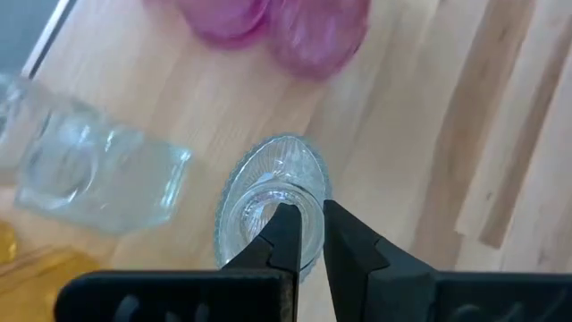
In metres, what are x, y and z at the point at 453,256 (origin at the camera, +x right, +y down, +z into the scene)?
(0.146, 0.081, 0.252)

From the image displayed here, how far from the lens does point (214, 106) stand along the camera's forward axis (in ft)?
0.696

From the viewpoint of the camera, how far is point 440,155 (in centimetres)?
26.0

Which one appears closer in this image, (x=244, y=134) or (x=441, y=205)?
(x=244, y=134)

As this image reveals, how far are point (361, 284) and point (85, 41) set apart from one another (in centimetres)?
25.1

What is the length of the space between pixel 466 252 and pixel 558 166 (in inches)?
4.66

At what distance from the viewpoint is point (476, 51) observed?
0.887 ft

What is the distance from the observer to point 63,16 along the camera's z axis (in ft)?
0.722

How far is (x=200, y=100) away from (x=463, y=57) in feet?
0.793

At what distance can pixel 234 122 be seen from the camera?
0.695 feet

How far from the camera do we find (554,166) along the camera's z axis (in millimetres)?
262

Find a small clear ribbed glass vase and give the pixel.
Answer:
(272, 210)

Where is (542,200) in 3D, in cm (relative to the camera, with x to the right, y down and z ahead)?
(23.1, 3.3, 25.9)

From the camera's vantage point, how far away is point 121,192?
204 mm

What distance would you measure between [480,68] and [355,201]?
17.3 centimetres

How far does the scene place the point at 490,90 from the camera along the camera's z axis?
0.267 m

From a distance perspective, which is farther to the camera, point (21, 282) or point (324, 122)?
point (324, 122)

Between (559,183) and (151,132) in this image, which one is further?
(559,183)
